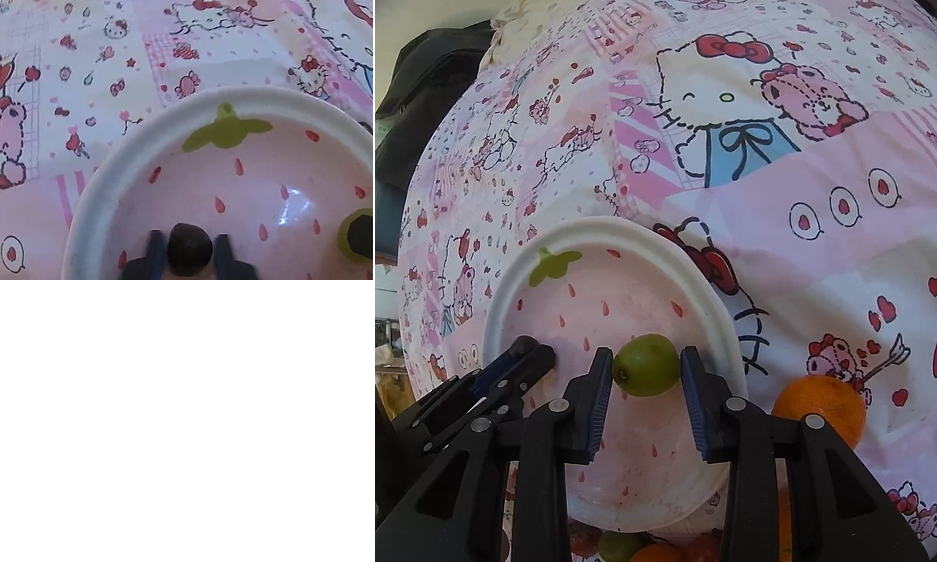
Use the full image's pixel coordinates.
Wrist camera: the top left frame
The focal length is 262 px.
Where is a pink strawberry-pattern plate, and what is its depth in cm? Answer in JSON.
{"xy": [169, 140], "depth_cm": 12.7}
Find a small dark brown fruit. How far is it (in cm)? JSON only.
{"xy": [189, 251], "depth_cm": 11.2}
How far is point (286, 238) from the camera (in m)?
0.136
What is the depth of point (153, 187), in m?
0.127
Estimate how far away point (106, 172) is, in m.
0.114
